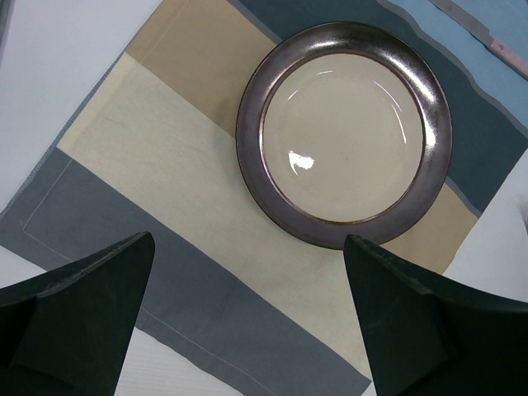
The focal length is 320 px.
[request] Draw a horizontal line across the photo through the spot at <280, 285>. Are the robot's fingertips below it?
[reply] no
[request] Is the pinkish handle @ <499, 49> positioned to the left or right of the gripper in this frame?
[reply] right
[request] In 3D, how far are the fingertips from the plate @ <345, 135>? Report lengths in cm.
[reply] 22.1 centimeters
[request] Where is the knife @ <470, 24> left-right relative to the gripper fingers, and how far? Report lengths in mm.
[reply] 238 millimeters right
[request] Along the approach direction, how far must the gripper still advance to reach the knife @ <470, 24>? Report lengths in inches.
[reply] 11.8 inches
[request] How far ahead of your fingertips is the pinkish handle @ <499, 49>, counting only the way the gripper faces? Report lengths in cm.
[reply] 28.4 centimeters
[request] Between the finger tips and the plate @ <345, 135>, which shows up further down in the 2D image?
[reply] the finger tips
